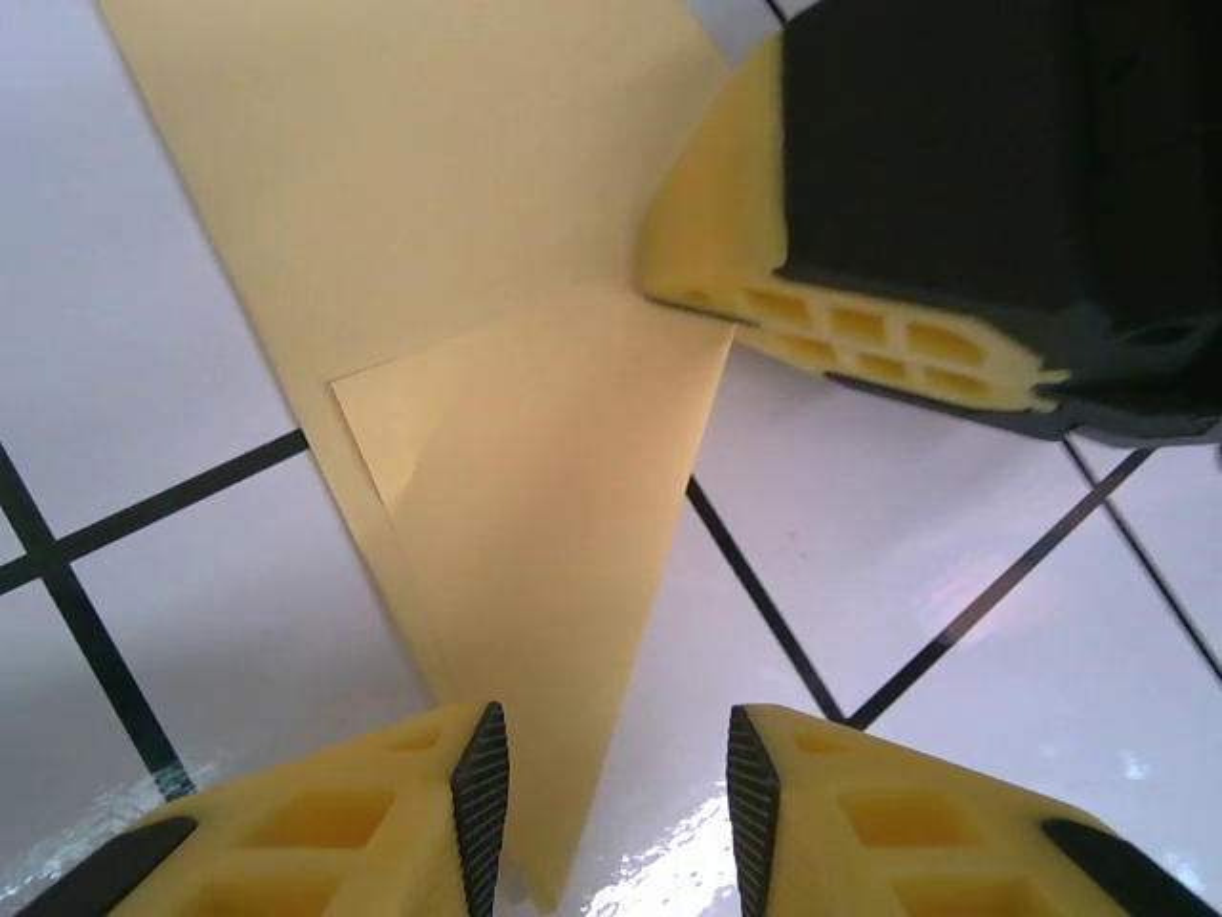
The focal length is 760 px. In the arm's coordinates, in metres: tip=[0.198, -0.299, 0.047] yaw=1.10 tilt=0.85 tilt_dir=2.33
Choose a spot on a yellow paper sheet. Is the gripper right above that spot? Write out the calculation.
Yellow paper sheet: pixel (413, 172)
Going straight down, the gripper lands at: (534, 731)
Error right in the picture ≈ -0.029 m
Error up in the picture ≈ 0.105 m
Picture right, in the arm's axes = (cos(yaw), sin(yaw)) = (cos(1.10), sin(1.10)) = (0.454, 0.891)
Picture up, in the arm's axes = (-sin(yaw), cos(yaw)) = (-0.891, 0.454)
Move = error right · picture right + error up · picture up = -0.029 · (0.454, 0.891) + 0.105 · (-0.891, 0.454) = (-0.107, 0.022) m
Goal = tip + move = (0.198, -0.299) + (-0.107, 0.022) = (0.091, -0.277) m
Distance to move = √((-0.107)² + 0.022²) = 0.109 m
Lined up (within 0.02 m)? 0.109 ≥ 0.02, so no
